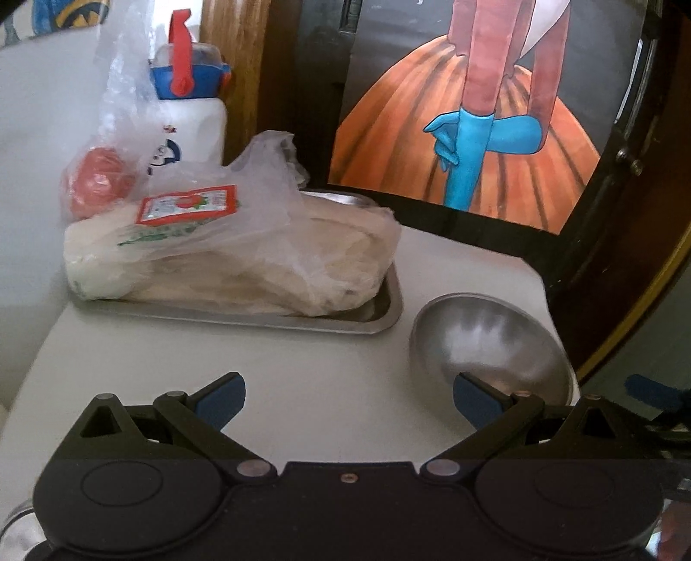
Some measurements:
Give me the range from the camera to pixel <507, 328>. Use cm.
23.1 cm.
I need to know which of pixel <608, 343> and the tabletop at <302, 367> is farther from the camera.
Pixel <608, 343>.
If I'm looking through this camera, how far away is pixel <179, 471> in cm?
5.2 cm.
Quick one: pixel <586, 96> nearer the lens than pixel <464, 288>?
No.
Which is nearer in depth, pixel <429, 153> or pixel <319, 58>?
Pixel <319, 58>.
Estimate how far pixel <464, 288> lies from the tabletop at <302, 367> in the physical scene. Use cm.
19.3 cm.
